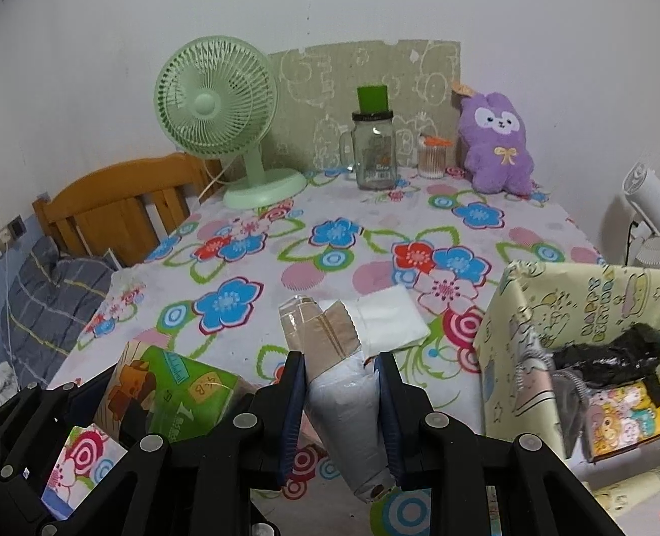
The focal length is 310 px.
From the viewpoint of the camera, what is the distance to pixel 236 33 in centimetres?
50.7

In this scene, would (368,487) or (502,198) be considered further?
(502,198)

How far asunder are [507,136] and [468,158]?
8.9cm

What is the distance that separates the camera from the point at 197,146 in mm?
461

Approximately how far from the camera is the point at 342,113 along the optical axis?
1.960 feet

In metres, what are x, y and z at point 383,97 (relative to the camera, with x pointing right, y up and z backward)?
(0.087, 0.285, -0.457)

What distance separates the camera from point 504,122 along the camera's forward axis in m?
0.458

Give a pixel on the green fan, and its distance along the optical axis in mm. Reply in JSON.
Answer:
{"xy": [221, 110], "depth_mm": 409}

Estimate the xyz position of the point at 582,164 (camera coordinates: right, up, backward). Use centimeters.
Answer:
(59.5, 25.7, -52.8)

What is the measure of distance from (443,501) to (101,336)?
0.421 m

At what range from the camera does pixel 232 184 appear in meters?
0.624

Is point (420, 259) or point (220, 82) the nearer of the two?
point (420, 259)

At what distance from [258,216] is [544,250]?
446 mm

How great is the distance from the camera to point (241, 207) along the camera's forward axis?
21.97 inches

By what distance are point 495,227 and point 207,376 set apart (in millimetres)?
414

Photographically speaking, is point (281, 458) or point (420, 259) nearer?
point (281, 458)

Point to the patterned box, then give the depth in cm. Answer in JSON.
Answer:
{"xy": [596, 337], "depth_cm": 17.9}

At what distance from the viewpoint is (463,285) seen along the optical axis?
1.011 ft

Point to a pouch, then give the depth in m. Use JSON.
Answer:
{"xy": [342, 407], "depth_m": 0.104}

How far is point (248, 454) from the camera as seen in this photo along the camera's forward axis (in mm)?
67
